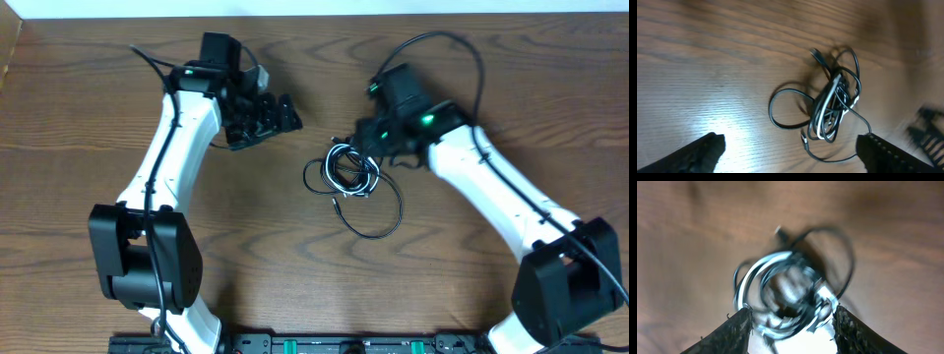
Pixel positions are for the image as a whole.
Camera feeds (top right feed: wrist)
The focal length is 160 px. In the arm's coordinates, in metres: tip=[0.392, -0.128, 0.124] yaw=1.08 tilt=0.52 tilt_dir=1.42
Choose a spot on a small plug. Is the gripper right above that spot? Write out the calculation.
Small plug: pixel (815, 54)
Where the gripper would land: (744, 86)
Gap right in the picture ≈ 0.111 m
Gap up in the picture ≈ 0.038 m
Picture right, in the arm's axes = (cos(yaw), sin(yaw)) = (cos(1.08), sin(1.08)) = (0.471, 0.882)
Picture up, in the arm's axes = (-sin(yaw), cos(yaw)) = (-0.882, 0.471)
Move = gap right · picture right + gap up · picture up = 0.111 · (0.471, 0.882) + 0.038 · (-0.882, 0.471) = (0.019, 0.116) m
Goal = tip + move = (0.392, -0.128) + (0.019, 0.116) = (0.411, -0.012) m
Distance to move = √(0.019² + 0.116²) = 0.118 m
Lined up (within 0.02 m)? 0.118 ≥ 0.02, so no
